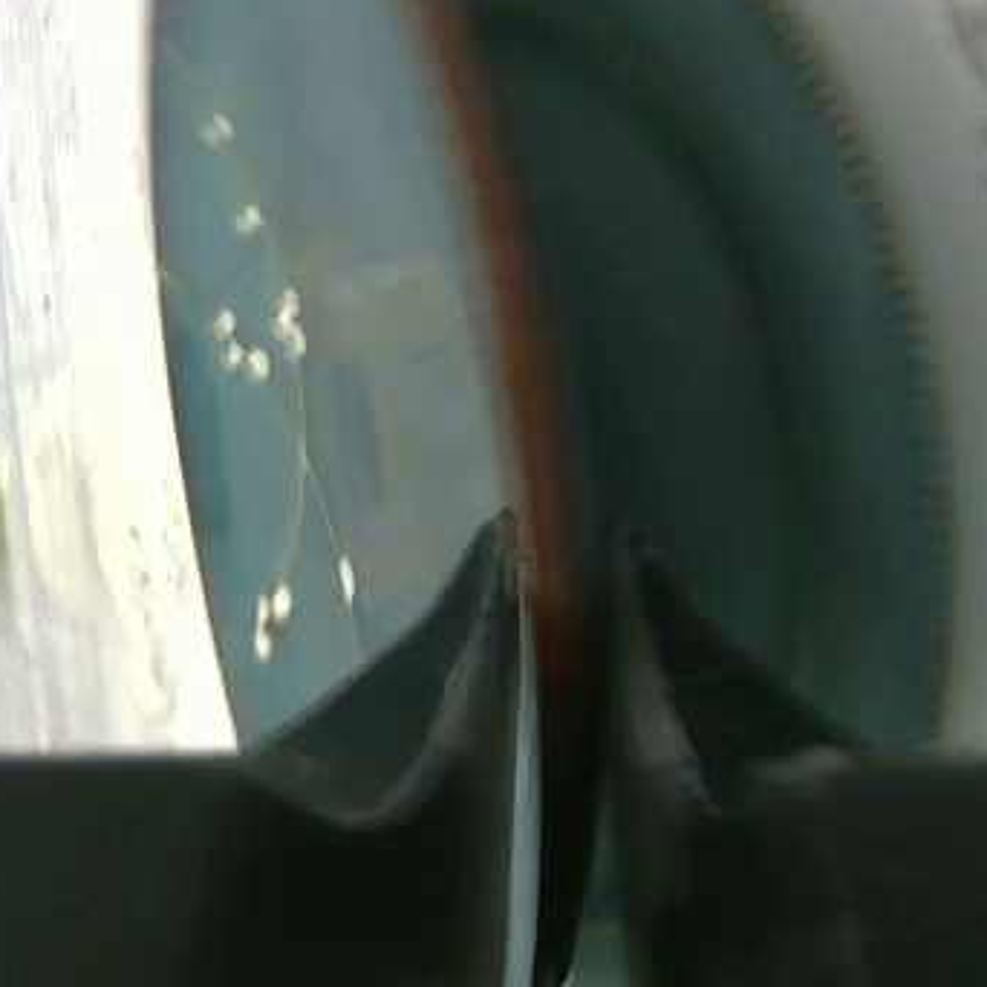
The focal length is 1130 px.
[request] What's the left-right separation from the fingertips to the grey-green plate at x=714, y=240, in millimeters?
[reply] right: 22 millimeters
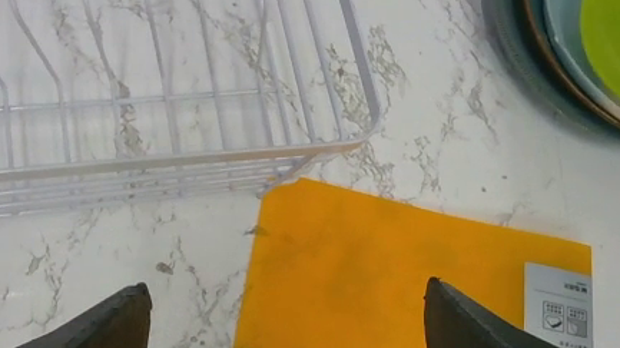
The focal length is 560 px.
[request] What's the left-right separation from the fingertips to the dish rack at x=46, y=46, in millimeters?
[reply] left: 155 millimeters
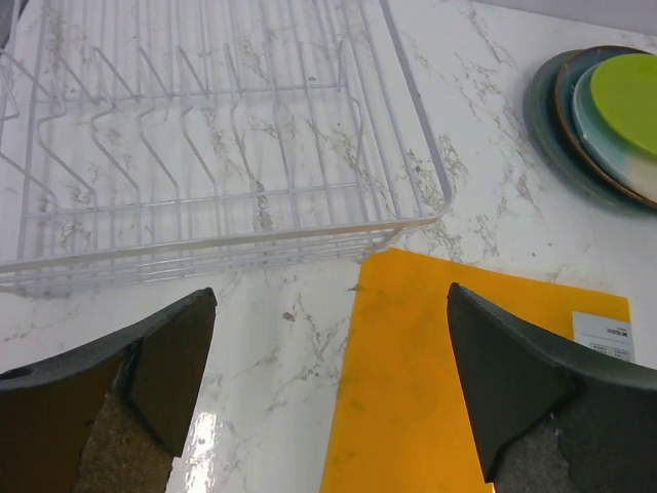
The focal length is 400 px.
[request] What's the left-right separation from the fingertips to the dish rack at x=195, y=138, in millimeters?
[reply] left: 126 millimeters
